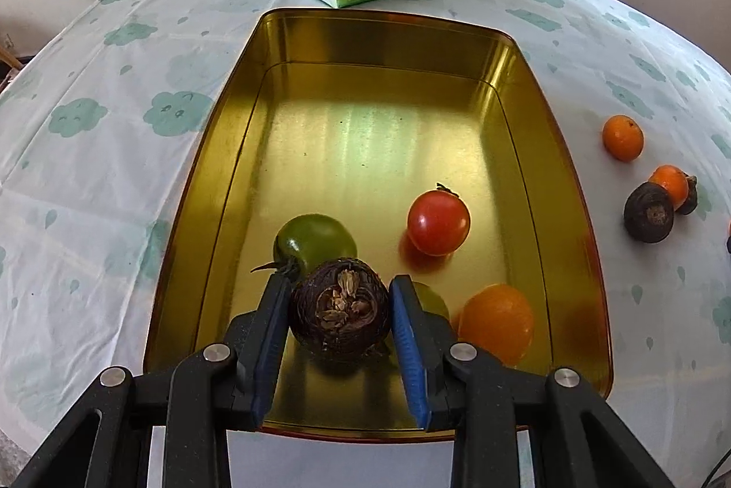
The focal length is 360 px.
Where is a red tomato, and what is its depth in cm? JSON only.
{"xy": [438, 222], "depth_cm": 15.8}
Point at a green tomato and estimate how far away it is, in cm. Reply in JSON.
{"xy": [314, 244], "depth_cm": 14.2}
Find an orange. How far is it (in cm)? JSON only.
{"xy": [496, 323], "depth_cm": 12.8}
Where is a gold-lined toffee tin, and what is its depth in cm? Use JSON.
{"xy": [389, 45], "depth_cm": 23.6}
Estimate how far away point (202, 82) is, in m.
0.247
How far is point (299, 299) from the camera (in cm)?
11.1
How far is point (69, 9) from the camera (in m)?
0.942
